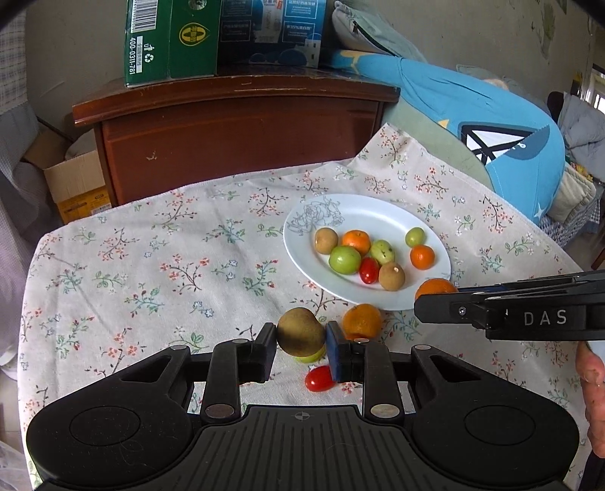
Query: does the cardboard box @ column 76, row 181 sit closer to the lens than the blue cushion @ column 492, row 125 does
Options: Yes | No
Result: No
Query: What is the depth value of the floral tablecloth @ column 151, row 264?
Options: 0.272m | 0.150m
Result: 0.272m
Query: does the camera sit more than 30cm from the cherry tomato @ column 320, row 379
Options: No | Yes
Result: No
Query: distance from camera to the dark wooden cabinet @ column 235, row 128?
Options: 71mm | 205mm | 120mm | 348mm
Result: 348mm
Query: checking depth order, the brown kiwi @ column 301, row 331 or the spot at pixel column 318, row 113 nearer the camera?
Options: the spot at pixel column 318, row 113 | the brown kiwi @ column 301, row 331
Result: the brown kiwi @ column 301, row 331
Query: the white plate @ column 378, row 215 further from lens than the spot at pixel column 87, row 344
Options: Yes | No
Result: Yes
